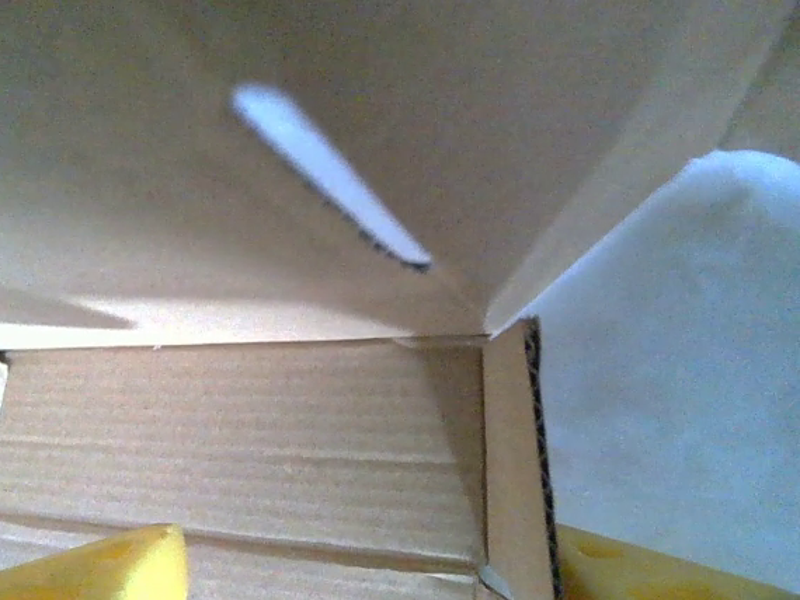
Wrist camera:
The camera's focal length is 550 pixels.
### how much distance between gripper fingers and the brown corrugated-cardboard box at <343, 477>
3.3 centimeters.

